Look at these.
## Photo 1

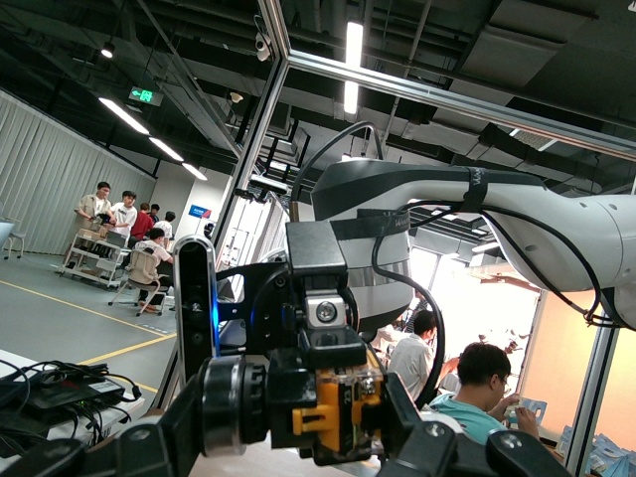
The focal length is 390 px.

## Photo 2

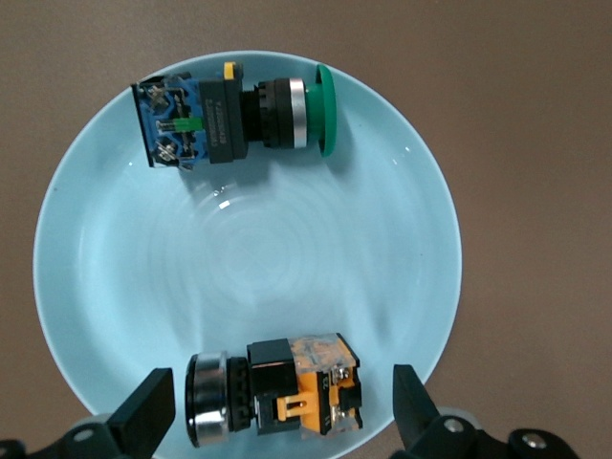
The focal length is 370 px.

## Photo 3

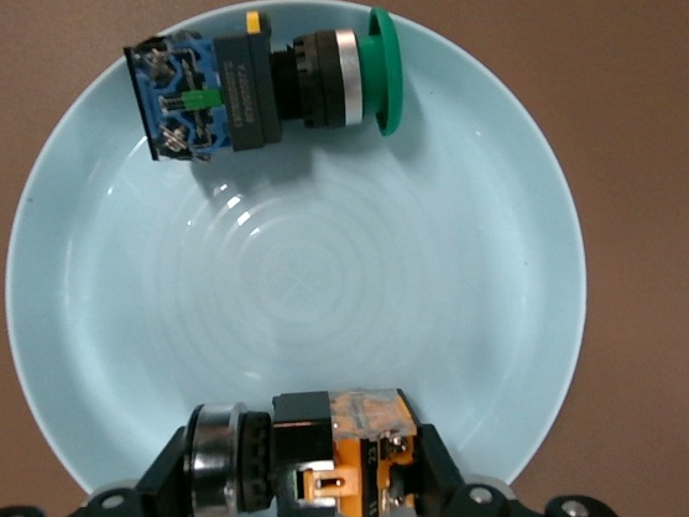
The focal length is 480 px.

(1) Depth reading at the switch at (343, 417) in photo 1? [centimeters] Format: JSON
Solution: {"result_cm": 12.7}
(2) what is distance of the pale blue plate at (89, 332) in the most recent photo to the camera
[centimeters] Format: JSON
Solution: {"result_cm": 16.6}
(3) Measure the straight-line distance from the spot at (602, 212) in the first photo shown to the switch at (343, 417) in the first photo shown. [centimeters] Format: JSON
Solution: {"result_cm": 42.9}
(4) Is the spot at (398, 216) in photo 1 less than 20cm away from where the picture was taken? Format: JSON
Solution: {"result": false}
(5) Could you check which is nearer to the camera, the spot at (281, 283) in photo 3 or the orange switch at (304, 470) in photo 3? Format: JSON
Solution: {"result": "orange switch at (304, 470) in photo 3"}
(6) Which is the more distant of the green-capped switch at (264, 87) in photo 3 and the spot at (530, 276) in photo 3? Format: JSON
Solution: {"result": "spot at (530, 276) in photo 3"}
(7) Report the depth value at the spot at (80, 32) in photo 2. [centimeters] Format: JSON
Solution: {"result_cm": 18.3}
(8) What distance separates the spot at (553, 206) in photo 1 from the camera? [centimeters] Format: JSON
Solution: {"result_cm": 41.4}
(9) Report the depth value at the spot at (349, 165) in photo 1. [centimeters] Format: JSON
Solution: {"result_cm": 40.1}
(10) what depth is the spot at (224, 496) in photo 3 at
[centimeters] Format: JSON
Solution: {"result_cm": 12.4}
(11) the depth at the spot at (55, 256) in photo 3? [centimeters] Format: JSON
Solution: {"result_cm": 16.2}
